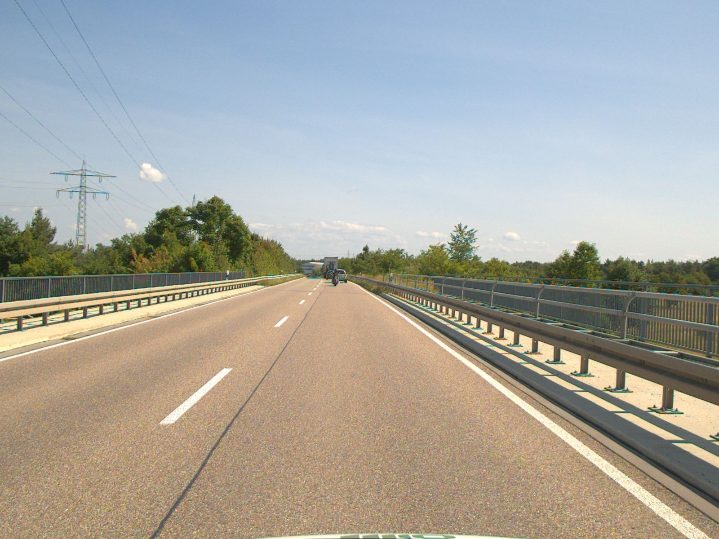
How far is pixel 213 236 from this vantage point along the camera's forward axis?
2694 inches

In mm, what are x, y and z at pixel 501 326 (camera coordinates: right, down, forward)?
(3046, 1169, 15621)

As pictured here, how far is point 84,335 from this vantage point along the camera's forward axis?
51.0 feet

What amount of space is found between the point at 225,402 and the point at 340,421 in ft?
5.35

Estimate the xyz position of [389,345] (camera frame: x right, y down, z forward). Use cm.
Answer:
(60, 143, 1438)

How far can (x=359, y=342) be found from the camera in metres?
14.9

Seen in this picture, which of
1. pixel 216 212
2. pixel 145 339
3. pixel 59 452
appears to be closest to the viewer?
pixel 59 452

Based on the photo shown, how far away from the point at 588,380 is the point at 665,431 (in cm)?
306

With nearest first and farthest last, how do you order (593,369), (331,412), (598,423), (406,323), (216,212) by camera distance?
(598,423), (331,412), (593,369), (406,323), (216,212)

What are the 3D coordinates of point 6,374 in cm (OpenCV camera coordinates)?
(-493, 140, 1015)

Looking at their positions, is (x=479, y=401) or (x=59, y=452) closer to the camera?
(x=59, y=452)

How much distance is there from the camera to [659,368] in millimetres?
7240

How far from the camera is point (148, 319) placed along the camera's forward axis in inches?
810

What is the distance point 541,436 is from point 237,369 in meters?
5.44

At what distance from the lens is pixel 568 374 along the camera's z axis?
1009 cm

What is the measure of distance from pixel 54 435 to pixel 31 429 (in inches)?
17.9

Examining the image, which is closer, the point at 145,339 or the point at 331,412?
the point at 331,412

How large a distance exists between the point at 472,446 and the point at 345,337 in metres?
9.66

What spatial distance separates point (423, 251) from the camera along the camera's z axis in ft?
258

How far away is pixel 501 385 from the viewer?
31.1ft

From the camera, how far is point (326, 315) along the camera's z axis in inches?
877

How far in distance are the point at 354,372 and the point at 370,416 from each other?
3164 millimetres

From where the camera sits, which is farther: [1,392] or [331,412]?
[1,392]
